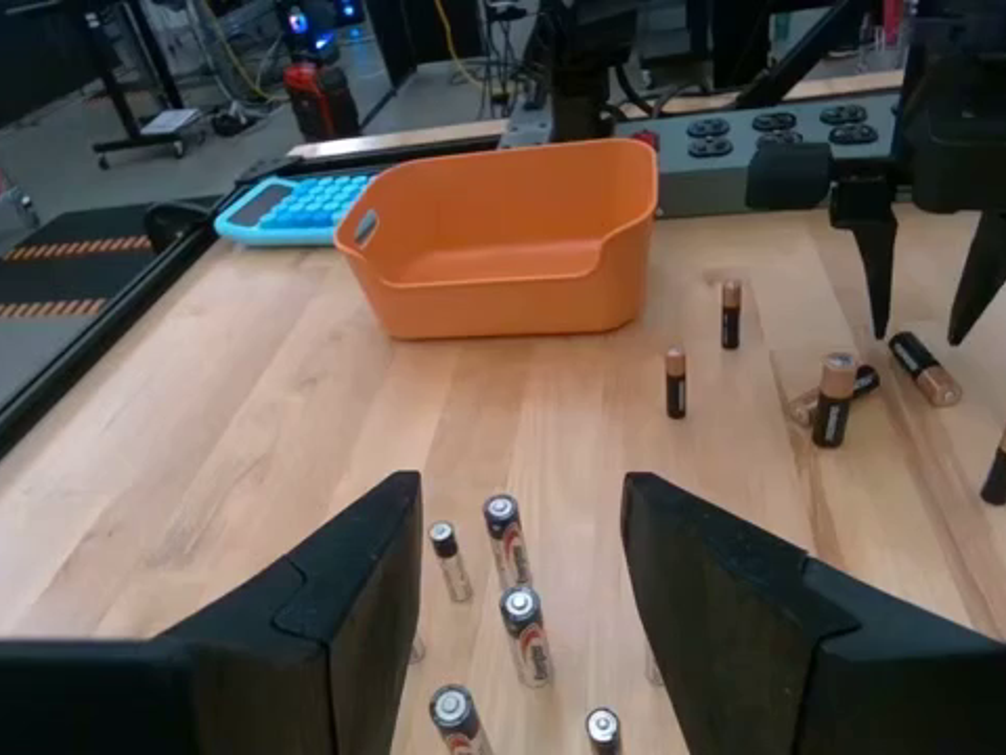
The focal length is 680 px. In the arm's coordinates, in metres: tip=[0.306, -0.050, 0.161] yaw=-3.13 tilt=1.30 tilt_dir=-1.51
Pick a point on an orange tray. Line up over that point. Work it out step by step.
Orange tray: at (493, 240)
Spot straight below the gripper: below the picture
Error right in the picture ≈ -0.021 m
Error up in the picture ≈ 0.424 m
Picture right, in the arm's axes = (cos(yaw), sin(yaw)) = (cos(-3.13), sin(-3.13)) = (-1.000, -0.012)
Picture up, in the arm's axes = (-sin(yaw), cos(yaw)) = (0.012, -1.000)
Move = error right × picture right + error up × picture up = -0.021 × (-1.000, -0.012) + 0.424 × (0.012, -1.000) = (0.026, -0.424) m
Target = tip + move = (0.306, -0.050) + (0.026, -0.424) = (0.332, -0.474) m
Length of the move = √(0.026² + (-0.424)²) = 0.425 m
Lined up already (within 0.02 m)? 0.425 ≥ 0.02, so no
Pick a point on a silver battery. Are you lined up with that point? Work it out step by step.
Silver battery: at (441, 531)
Spot straight below the gripper: below the picture
Error right in the picture ≈ -0.047 m
Error up in the picture ≈ 0.115 m
Picture right, in the arm's axes = (cos(yaw), sin(yaw)) = (cos(-3.13), sin(-3.13)) = (-1.000, -0.012)
Picture up, in the arm's axes = (-sin(yaw), cos(yaw)) = (0.012, -1.000)
Move = error right × picture right + error up × picture up = -0.047 × (-1.000, -0.012) + 0.115 × (0.012, -1.000) = (0.048, -0.114) m
Target = tip + move = (0.306, -0.050) + (0.048, -0.114) = (0.354, -0.164) m
Length of the move = √(0.048² + (-0.114)²) = 0.124 m
Lined up (within 0.02 m)? 0.124 ≥ 0.02, so no
